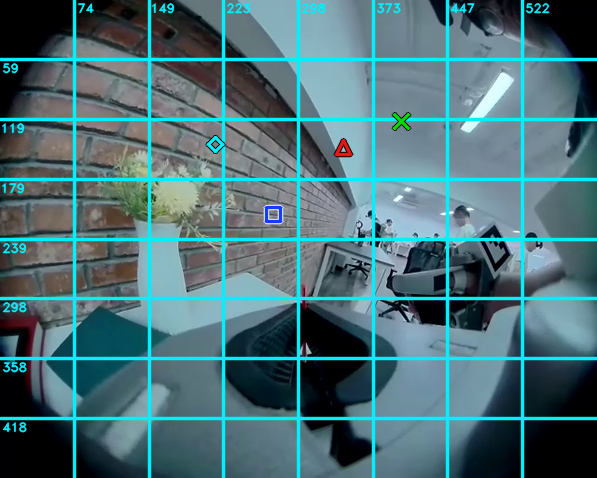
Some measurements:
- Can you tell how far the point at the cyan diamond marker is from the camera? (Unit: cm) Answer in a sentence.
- From the viewpoint of this photo, the point at the cyan diamond marker is 30.2 centimeters away.
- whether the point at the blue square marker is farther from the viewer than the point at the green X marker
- No.
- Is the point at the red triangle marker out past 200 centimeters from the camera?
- No.
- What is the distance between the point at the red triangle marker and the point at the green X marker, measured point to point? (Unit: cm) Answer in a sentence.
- The distance from the point at the red triangle marker to the point at the green X marker is 233.2 centimeters.
